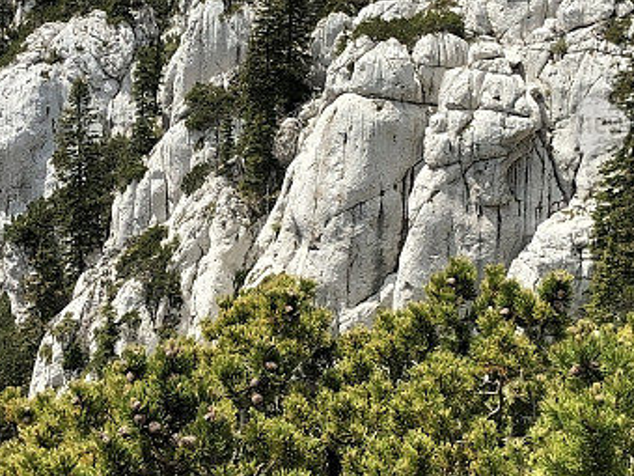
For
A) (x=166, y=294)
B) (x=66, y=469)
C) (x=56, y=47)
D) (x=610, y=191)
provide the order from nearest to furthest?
(x=66, y=469) < (x=610, y=191) < (x=166, y=294) < (x=56, y=47)

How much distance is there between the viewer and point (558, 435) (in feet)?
27.5

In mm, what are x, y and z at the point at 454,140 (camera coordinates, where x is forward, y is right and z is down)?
(40098, 6835, -5020)

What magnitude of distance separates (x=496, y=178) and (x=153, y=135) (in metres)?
24.8

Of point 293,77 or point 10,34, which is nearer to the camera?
point 293,77

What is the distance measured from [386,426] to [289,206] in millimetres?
31908

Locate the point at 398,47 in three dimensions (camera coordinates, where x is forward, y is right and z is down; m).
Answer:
(41.09, 4.26, -10.13)

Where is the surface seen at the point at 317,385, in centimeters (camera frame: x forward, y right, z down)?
(1323, -3, 232)

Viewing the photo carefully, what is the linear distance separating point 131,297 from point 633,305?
26260mm

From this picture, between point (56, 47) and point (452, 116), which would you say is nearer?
point (452, 116)

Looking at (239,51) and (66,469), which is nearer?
(66,469)

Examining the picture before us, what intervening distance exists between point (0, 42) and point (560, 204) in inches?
1752

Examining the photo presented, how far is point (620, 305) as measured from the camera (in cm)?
3558

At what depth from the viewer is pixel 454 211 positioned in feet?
132

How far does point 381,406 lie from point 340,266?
30.0m

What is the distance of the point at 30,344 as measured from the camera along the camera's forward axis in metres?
49.3

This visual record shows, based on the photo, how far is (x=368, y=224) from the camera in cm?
4106

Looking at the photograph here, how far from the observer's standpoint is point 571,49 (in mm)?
41356

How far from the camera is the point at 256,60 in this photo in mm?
46507

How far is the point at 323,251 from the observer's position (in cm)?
4091

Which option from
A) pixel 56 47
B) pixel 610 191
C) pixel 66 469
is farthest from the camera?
pixel 56 47

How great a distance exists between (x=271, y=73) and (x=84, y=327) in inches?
741

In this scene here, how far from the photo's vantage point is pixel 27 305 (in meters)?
52.3
